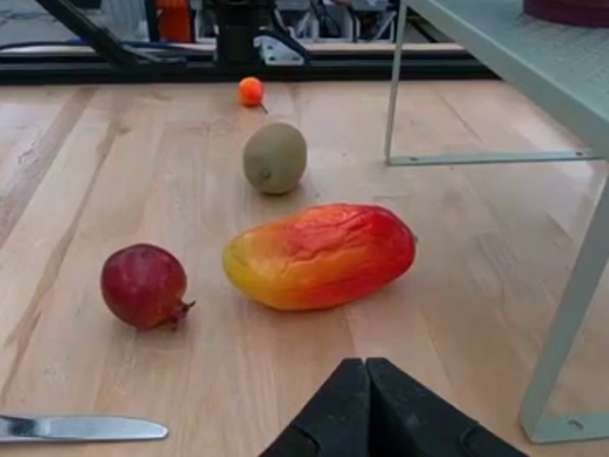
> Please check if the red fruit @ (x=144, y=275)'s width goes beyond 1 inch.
Yes.
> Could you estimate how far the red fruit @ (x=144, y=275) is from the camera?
11.9 inches.
